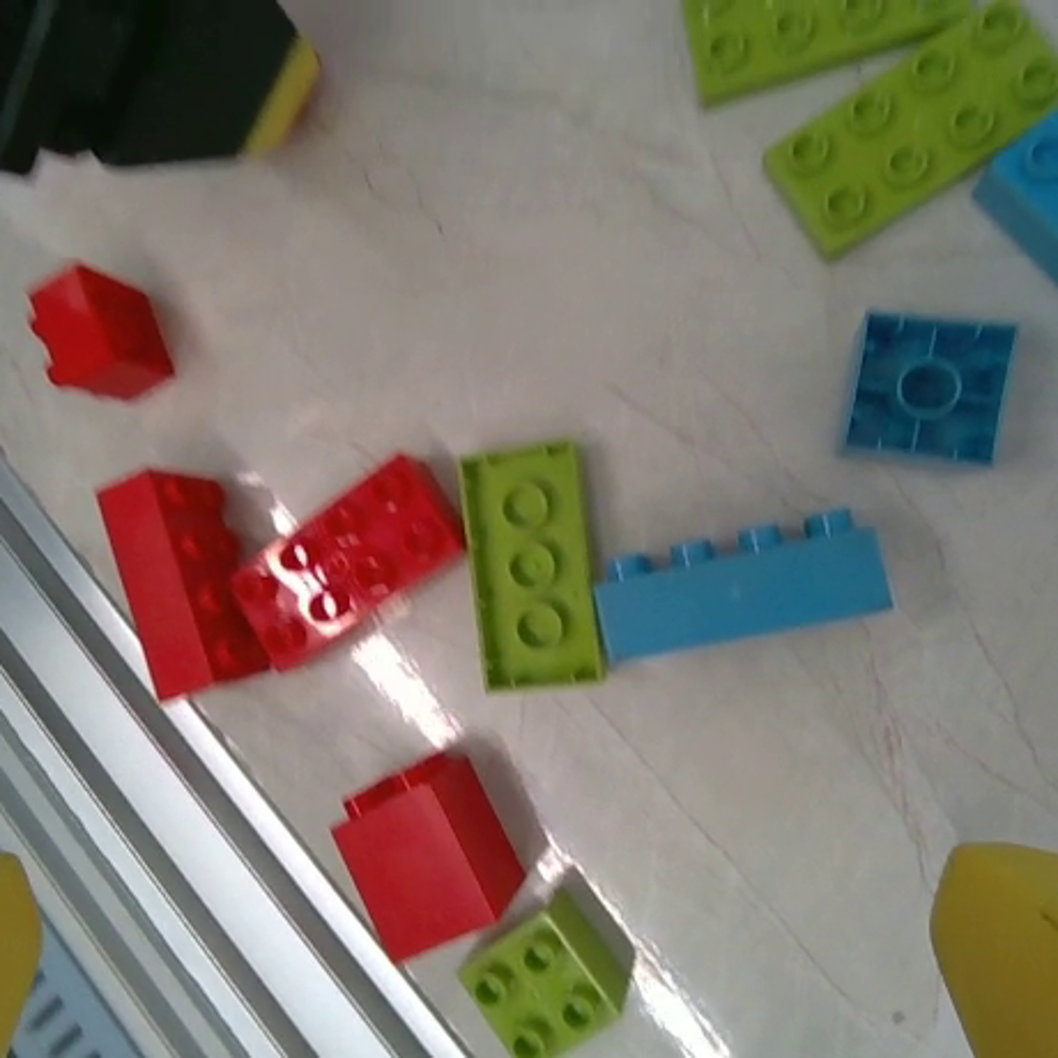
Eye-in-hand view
Prompt: When passing the blue square at column 930, row 385 over to the red block at column 428, row 852, does the object travel rightward in the photo?
[A] no [B] yes
Response: A

Prompt: After turning the image 90 degrees clockwise, is the red block at column 428, row 852 below or above the long blue brick at column 744, row 599?
[A] below [B] above
Response: B

Prompt: Suppose the photo fades out column by column, beginning on the right. Is the long blue brick at column 744, row 599 gone before the middle of the picture?
[A] yes [B] no
Response: A

